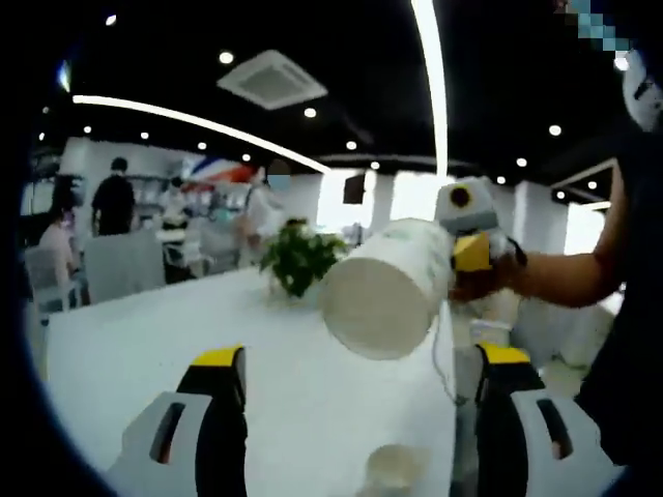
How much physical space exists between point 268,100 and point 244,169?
3558mm

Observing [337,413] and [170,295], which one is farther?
[170,295]

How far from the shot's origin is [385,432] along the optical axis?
30.5 cm

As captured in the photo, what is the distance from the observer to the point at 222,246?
2.40 m

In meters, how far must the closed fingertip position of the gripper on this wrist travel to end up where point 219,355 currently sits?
0.07

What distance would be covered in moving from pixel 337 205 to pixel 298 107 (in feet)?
10.43

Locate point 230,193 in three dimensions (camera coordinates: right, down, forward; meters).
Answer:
(-2.997, -1.501, 4.657)

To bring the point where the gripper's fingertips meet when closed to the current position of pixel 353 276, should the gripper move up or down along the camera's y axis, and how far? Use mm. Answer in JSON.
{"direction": "up", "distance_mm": 42}

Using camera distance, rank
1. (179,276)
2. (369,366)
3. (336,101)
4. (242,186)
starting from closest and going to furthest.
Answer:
(369,366) → (179,276) → (336,101) → (242,186)

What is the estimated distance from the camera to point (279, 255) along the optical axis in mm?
791

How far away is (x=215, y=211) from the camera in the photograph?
3872mm

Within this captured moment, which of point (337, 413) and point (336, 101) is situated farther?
point (336, 101)

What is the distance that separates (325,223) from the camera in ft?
19.67

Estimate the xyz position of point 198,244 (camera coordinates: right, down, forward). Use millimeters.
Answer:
(-1843, -116, 2162)

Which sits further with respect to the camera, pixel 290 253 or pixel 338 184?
pixel 338 184

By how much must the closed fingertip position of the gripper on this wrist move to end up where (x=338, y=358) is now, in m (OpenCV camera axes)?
(-0.038, 0.226, 0.418)

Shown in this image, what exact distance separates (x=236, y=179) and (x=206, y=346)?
5511 millimetres

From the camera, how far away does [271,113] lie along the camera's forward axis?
3.14m

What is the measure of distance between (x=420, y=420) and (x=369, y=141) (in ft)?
15.59

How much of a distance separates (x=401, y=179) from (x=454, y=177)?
1347 mm

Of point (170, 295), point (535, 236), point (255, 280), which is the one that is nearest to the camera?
point (170, 295)

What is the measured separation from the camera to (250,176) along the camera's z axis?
16.989 ft

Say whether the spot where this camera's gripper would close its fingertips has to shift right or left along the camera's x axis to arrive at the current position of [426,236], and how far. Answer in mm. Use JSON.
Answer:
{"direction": "right", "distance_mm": 41}

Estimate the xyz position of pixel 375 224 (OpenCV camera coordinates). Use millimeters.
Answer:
(567, -779, 5626)

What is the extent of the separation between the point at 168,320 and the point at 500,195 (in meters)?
5.88

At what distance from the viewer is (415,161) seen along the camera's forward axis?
4.38m

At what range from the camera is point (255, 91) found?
5.751 feet
